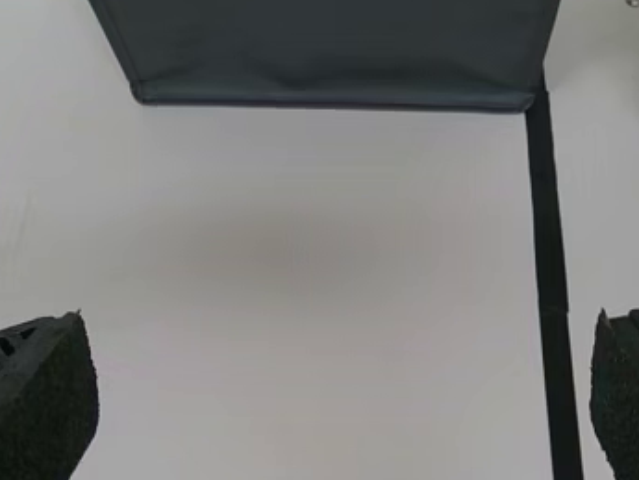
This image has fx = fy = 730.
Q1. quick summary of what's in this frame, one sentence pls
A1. A pale, mostly empty surface seen between two dark gripper fingers, with a dark grey box-like item at the top and a black strip running down the right side.

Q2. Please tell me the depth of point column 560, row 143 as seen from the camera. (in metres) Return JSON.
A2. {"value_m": 0.52}

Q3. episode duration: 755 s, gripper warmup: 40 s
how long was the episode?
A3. 755 s

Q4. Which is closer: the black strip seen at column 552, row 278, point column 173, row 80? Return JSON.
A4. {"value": "black strip seen at column 552, row 278"}

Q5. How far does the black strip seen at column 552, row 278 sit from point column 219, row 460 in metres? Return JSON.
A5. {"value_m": 0.24}

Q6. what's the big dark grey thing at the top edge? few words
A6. a box-like item, maybe a fabric bin

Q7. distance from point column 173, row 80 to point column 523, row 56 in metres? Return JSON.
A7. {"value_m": 0.25}

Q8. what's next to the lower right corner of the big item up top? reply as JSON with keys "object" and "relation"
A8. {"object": "black strip", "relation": "next to"}

